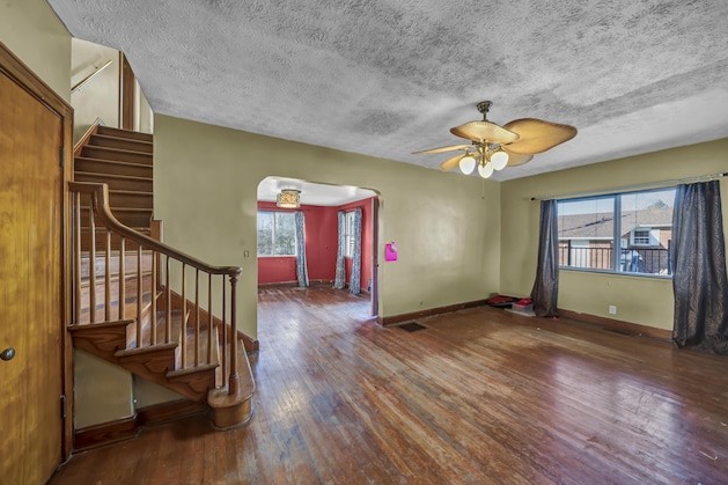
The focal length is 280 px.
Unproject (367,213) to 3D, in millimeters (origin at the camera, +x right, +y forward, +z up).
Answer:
(82, 6839, 705)

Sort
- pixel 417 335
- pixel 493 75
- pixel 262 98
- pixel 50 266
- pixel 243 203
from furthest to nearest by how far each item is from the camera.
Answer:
pixel 417 335 > pixel 243 203 > pixel 262 98 > pixel 493 75 > pixel 50 266

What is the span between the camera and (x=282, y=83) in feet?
7.34

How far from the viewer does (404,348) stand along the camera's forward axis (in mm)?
3408

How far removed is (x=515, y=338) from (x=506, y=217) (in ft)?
8.92

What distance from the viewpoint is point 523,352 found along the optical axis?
330 cm

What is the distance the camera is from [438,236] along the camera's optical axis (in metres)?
4.97

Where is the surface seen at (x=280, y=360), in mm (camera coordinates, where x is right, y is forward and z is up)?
(-909, 3055, -1287)

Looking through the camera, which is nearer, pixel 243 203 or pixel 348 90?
pixel 348 90

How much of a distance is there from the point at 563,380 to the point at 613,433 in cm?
76

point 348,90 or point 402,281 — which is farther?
point 402,281

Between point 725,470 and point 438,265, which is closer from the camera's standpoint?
point 725,470

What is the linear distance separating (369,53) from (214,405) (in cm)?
260

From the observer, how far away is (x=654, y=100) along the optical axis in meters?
2.41

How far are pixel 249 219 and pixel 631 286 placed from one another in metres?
5.34

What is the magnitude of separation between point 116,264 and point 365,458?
2497 millimetres

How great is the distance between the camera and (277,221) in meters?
7.83

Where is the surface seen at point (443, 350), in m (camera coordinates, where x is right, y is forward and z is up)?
(0.96, 3.37, -1.29)

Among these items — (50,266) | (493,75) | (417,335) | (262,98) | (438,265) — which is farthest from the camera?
(438,265)

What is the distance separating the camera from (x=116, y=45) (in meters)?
1.84

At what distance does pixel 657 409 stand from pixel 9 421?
159 inches

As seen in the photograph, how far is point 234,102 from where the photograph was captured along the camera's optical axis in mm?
2532

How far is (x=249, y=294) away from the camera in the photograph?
10.6ft
